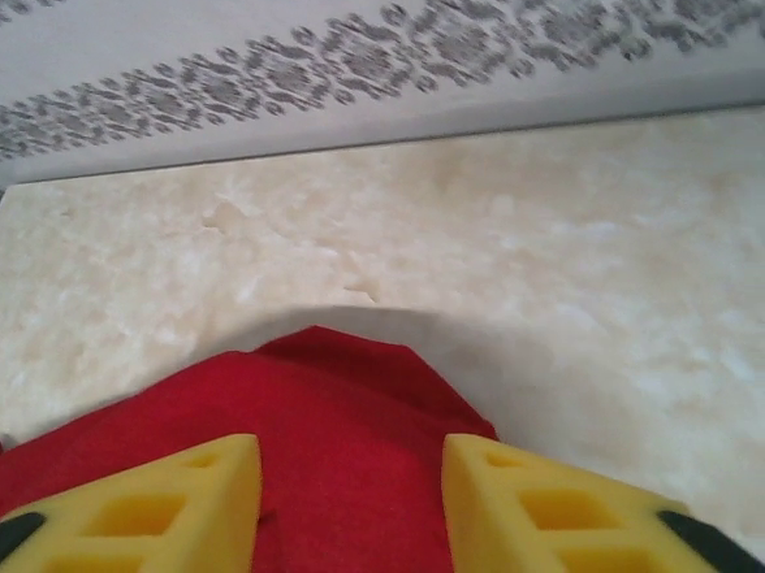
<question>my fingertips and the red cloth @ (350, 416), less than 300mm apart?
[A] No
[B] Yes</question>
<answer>[B] Yes</answer>
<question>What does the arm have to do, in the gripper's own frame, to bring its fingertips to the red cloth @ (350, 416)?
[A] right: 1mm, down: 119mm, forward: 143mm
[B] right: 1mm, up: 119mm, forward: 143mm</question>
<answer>[A] right: 1mm, down: 119mm, forward: 143mm</answer>
